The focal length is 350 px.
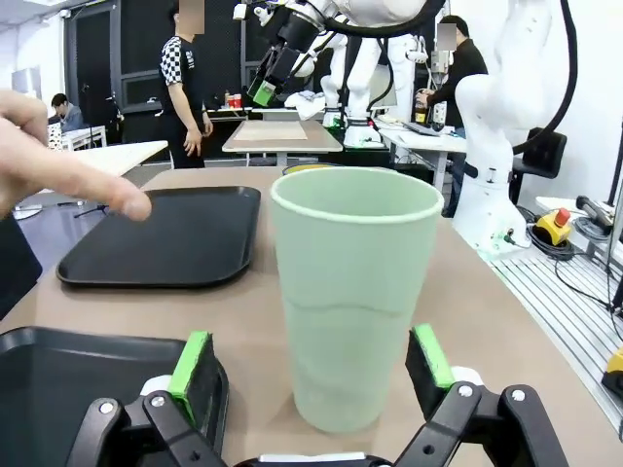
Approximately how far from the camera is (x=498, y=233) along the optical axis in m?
0.728

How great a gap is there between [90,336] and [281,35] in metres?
0.512

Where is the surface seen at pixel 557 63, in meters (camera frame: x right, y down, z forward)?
(2.189, -1.566, 2.303)

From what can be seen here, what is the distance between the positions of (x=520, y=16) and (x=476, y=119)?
27.4 centimetres

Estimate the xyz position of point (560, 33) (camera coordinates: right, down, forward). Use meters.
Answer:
(2.194, -1.816, 2.149)

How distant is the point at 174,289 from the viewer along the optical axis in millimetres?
366

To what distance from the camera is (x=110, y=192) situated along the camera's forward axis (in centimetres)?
14.7

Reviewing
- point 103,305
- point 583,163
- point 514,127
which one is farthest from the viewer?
point 583,163

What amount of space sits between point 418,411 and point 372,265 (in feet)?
0.492

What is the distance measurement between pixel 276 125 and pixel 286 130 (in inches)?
10.52

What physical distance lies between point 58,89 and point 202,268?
5240mm

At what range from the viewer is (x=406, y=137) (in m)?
1.948

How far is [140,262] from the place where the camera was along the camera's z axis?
0.409 meters

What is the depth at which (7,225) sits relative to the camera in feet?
1.239

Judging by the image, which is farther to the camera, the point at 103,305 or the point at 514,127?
the point at 514,127

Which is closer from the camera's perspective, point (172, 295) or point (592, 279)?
point (172, 295)

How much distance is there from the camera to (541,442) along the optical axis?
0.066m

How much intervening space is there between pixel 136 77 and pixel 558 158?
4.938 metres

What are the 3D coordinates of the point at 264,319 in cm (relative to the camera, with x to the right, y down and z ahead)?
(-4.4, 7.5, 32.6)

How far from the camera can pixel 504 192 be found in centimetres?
70.7

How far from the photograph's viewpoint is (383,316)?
6.51 inches

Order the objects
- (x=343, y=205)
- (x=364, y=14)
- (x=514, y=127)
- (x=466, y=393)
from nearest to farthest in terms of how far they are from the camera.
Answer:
(x=466, y=393)
(x=343, y=205)
(x=364, y=14)
(x=514, y=127)
